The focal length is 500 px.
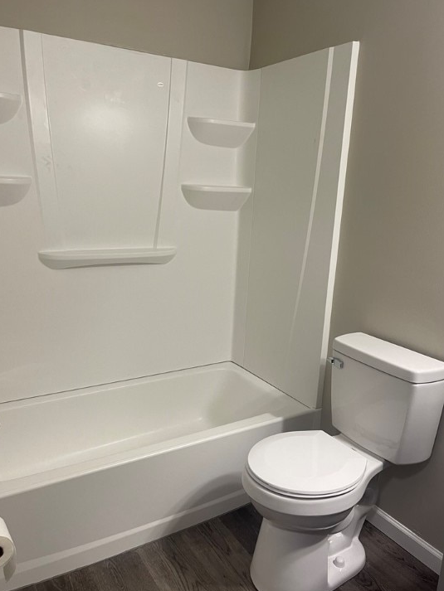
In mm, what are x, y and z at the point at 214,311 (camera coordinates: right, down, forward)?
(-44, 91, 2886)

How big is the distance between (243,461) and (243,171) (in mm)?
1515

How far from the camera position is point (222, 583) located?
74.6 inches

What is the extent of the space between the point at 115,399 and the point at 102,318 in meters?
0.42

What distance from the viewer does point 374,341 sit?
2080 millimetres

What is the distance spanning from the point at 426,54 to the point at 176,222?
1.37 meters

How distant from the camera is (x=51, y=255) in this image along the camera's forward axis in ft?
7.42

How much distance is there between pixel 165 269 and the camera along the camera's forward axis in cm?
266

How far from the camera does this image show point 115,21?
230cm

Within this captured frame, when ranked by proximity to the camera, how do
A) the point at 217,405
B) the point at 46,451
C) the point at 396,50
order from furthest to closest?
the point at 217,405
the point at 46,451
the point at 396,50

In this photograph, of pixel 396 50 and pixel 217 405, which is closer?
pixel 396 50

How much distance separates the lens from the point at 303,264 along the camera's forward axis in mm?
2429

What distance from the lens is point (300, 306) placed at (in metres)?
2.48

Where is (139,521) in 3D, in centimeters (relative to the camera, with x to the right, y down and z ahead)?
(-34, 92, 204)

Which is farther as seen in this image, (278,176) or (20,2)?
(278,176)

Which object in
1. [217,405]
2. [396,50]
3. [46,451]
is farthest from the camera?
[217,405]

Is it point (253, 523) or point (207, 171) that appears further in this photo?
point (207, 171)

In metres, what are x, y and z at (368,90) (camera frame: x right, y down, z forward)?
(0.61, -0.85, 2.06)

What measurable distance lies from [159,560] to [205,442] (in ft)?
1.59

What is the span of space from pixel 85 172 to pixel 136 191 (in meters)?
0.27

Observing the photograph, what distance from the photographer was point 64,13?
2.17 metres

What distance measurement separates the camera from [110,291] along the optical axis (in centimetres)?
251

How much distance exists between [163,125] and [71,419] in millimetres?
1518
